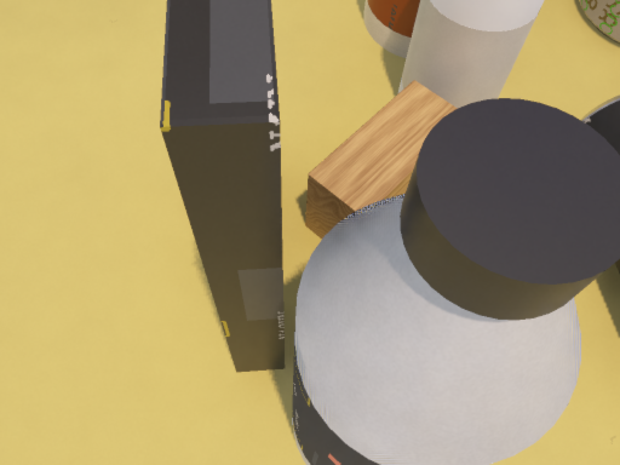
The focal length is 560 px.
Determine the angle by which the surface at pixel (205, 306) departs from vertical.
90°
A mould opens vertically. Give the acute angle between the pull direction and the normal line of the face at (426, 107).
0°
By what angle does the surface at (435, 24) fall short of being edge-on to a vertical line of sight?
0°
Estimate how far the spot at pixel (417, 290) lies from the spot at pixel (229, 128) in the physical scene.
4 cm
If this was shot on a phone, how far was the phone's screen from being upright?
61°
